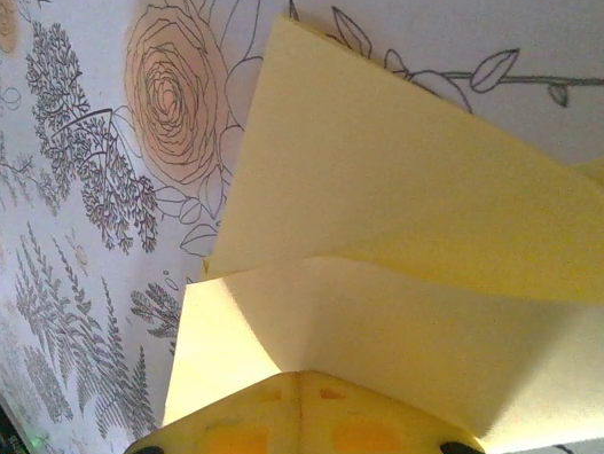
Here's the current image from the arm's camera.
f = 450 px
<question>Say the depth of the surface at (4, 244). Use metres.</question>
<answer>It's 0.242 metres away.</answer>
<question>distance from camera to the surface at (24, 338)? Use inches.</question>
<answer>10.6 inches, roughly.</answer>
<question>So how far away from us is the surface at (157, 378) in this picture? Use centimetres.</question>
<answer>14.6 centimetres, roughly.</answer>
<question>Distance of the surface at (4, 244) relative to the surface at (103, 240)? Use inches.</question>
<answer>About 5.4 inches.</answer>
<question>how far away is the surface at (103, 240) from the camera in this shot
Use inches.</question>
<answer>Depth: 5.8 inches.</answer>
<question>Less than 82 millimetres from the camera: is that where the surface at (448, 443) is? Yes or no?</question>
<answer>Yes.</answer>
